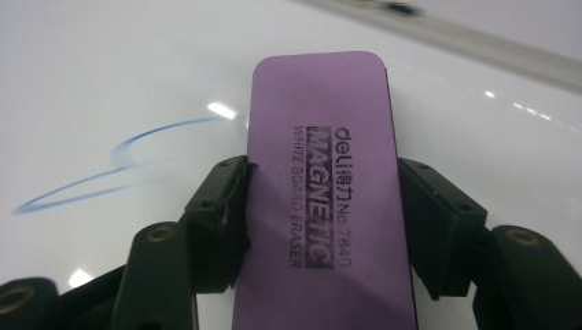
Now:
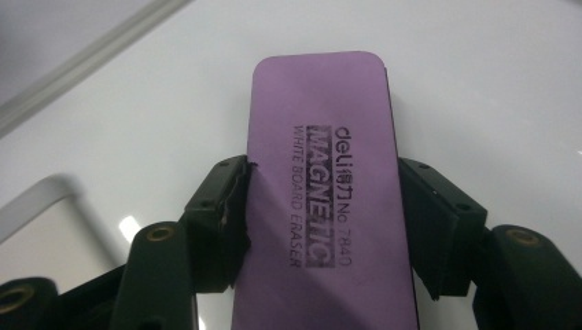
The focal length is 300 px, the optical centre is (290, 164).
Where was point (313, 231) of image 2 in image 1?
moved
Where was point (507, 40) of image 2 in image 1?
[214, 28]
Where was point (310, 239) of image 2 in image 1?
moved
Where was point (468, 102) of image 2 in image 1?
[178, 91]
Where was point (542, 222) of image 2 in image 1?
hidden
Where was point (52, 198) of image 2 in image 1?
out of view
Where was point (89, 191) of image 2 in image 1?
out of view
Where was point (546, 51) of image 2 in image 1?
[244, 31]
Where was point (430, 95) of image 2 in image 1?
[146, 93]
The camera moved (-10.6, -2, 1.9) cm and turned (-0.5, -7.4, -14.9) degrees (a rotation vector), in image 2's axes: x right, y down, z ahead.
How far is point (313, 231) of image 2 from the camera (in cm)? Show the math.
Same point in image 1: it moved, so can't triangulate
Depth by eye ≈ 8.0 cm
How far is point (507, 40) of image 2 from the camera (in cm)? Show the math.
Same point in image 1: (214, 28)
Lens distortion: small
Without the rotation = (214, 28) rotated by (0.5, 7.4, 14.9) degrees = (291, 17)
Parallax in x = 291 - 507 = -216 px
Pixels from centre = 291 - 290 = 1 px
Depth = (focal length * move right - pixels from centre * move ahead) / parallax = (300 * (-10.6) - 1 * 1.9) / (-216) = (-3180 - 1.9) / (-216) = -3181.9 / (-216) = 14.7 cm
